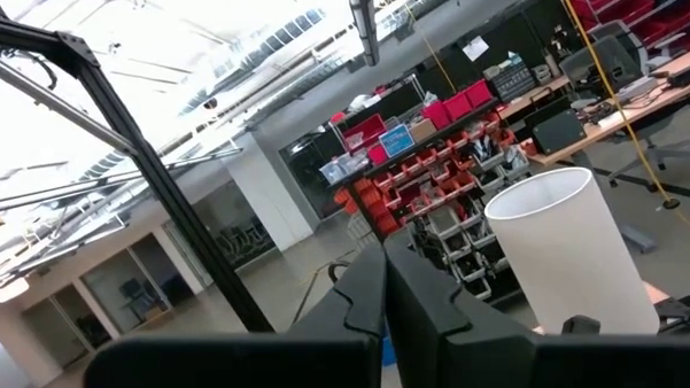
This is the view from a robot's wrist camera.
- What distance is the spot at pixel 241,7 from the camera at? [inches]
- about 135.2 inches
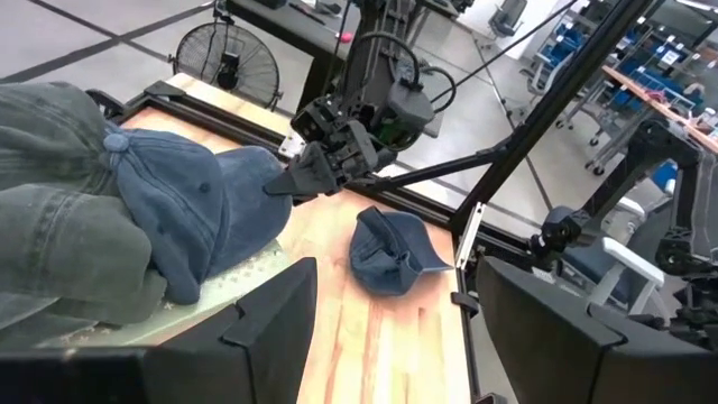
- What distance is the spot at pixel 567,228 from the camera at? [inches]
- about 33.3 inches
